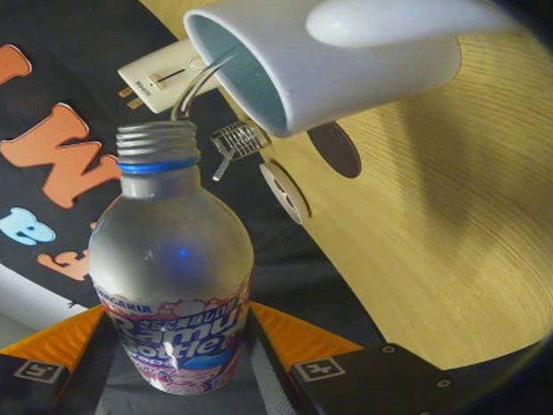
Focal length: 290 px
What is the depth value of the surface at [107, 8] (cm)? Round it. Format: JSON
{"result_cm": 49}
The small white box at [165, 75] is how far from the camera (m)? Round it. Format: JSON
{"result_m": 0.41}
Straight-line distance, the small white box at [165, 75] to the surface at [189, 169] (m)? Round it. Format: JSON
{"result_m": 0.41}
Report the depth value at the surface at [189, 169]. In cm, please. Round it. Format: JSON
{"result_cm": 10}
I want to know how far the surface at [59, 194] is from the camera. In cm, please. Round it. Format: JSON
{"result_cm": 80}
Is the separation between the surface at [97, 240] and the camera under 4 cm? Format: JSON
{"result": false}
